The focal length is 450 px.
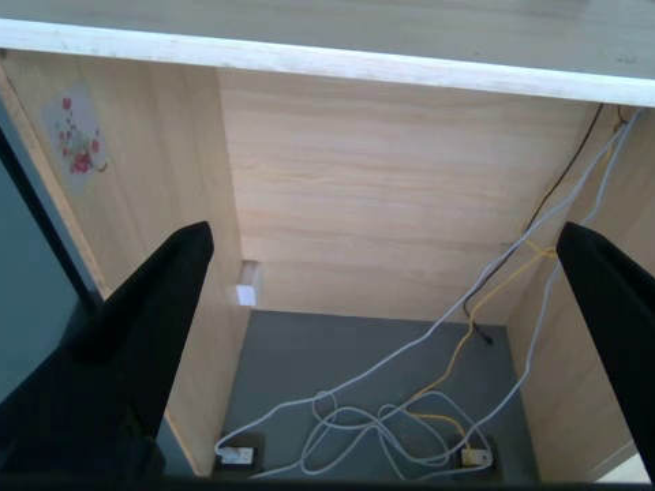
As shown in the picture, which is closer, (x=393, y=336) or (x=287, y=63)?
(x=287, y=63)

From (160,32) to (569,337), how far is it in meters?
1.025

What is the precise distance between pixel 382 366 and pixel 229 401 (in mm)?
409

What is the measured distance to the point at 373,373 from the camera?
4.006ft

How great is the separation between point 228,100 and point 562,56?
28.85 inches

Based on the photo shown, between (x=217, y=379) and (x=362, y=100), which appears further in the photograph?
(x=217, y=379)

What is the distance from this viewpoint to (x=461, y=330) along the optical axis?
1.299m

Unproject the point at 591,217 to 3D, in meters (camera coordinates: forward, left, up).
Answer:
(0.925, -0.557, 0.058)

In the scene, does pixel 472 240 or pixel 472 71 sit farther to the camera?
pixel 472 240

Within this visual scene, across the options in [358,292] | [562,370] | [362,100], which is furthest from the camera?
[358,292]

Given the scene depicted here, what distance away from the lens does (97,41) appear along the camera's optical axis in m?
0.221

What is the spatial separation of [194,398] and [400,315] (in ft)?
2.150

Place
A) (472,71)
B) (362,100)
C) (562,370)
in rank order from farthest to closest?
(562,370)
(362,100)
(472,71)

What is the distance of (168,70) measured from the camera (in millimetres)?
631

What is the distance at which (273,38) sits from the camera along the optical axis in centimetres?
21.6

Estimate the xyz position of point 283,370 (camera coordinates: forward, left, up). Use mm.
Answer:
(1229, 114, -337)

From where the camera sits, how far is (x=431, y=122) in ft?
2.862

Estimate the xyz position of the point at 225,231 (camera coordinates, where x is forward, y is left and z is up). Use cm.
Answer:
(98.7, 21.2, 2.8)

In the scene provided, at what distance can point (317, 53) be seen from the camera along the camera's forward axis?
0.214 meters

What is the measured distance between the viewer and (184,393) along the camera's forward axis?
0.805 m

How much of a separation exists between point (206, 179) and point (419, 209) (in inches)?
18.53

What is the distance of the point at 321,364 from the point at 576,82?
1.112 meters

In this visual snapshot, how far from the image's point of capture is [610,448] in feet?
2.693
